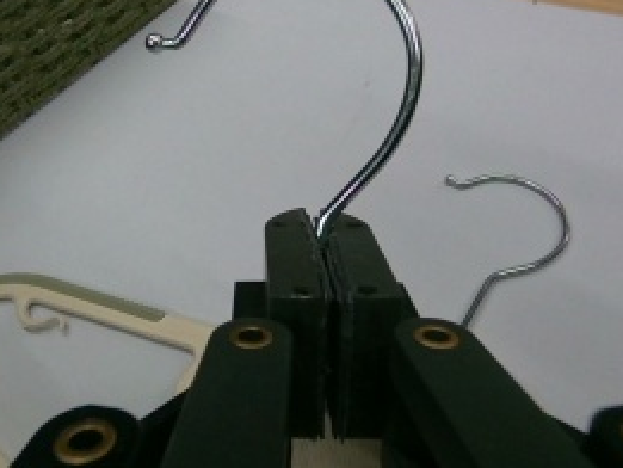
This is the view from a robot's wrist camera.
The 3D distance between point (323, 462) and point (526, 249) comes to 0.109 meters.
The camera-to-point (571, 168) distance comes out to 0.224 meters.
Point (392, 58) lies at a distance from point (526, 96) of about 0.072 meters.
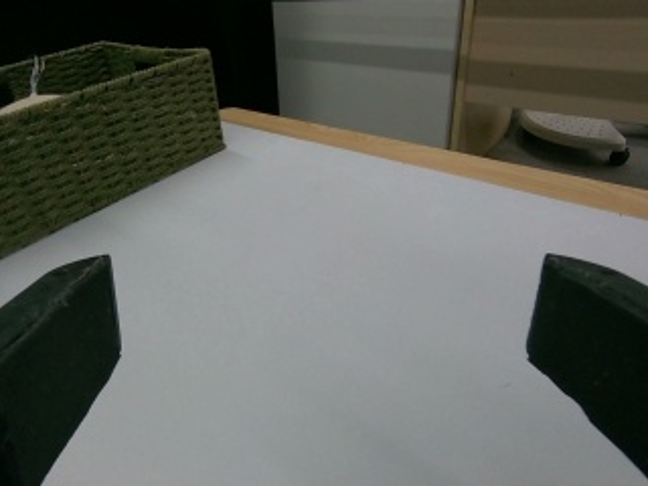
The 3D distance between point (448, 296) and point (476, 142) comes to 1.559 meters.
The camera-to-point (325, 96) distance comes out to 1.727 meters.
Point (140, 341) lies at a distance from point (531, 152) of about 1.884 meters.
